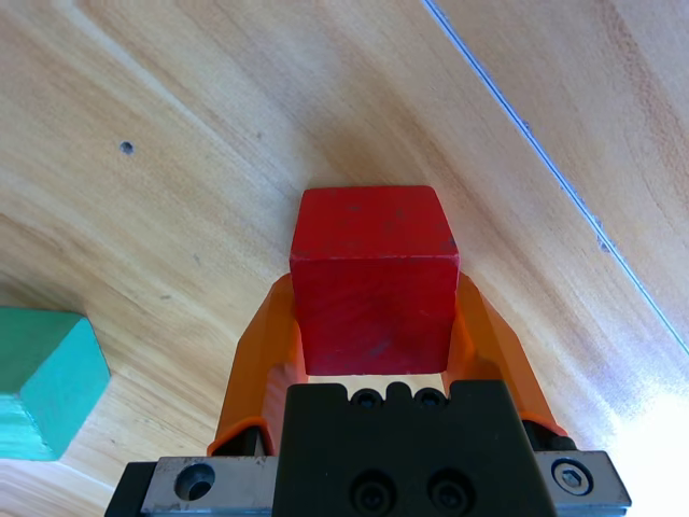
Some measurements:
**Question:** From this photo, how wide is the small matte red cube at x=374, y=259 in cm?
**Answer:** 3.9

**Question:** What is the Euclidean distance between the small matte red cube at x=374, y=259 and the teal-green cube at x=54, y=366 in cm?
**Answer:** 13.1

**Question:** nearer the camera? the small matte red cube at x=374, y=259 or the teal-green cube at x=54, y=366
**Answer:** small matte red cube

